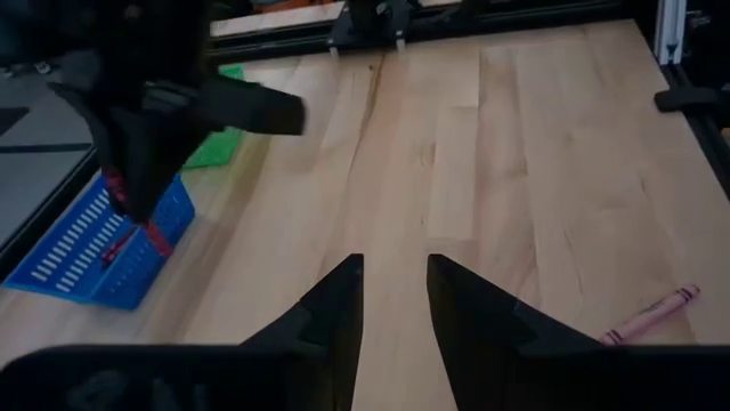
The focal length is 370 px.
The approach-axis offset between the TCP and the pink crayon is 5.0 inches.
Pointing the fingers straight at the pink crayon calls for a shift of 8.5 inches to the right and 3.6 inches down.
